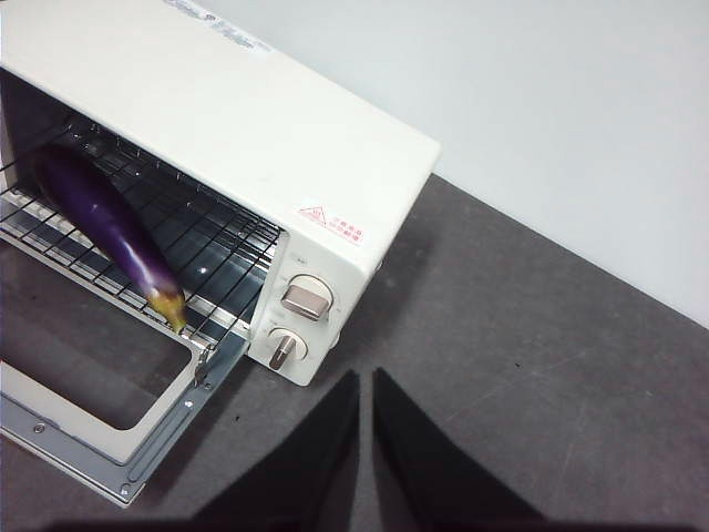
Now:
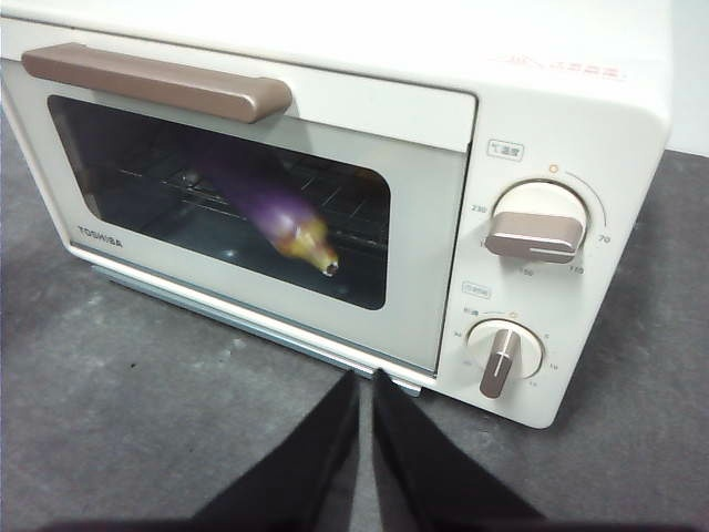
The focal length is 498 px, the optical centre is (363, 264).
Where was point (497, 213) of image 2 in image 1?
[291, 284]
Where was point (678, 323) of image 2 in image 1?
[412, 327]
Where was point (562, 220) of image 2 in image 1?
[319, 299]
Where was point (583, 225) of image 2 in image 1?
[329, 302]
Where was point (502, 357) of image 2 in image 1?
[282, 352]
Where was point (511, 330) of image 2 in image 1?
[291, 337]
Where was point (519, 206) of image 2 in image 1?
[301, 285]
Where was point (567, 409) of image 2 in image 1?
[326, 373]
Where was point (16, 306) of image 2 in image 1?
out of view
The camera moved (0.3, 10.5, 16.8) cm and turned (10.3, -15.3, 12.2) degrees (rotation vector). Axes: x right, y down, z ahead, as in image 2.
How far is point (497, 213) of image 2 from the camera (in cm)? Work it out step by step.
Same point in image 1: (291, 284)
Lens distortion: small
With the camera's turn undone = (291, 284) rotated by (-10.3, 15.3, -12.2) degrees = (440, 376)
Parallax in y = 376 − 213 = 163 px
Pixels from centre = 376 − 264 = 112 px
Depth = (focal length × move down − pixels from centre × move ahead) / parallax = (498 × 10.5 − 112 × 16.8) / 163 = (5229 − 1881.6) / 163 = 3347.4 / 163 = 20.5 cm
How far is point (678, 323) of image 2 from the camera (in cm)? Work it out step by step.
Same point in image 1: (412, 327)
Lens distortion: small
With the camera's turn undone = (412, 327) rotated by (-10.3, 15.3, -12.2) degrees = (582, 400)
Parallax in x = 582 − 678 = -96 px
Pixels from centre = 582 − 363 = 219 px
Depth = (focal length × move right − pixels from centre × move ahead) / parallax = (498 × 0.3 − 219 × 16.8) / (-96) = (149.4 − 3679.2) / (-96) = -3529.8 / (-96) = 36.8 cm
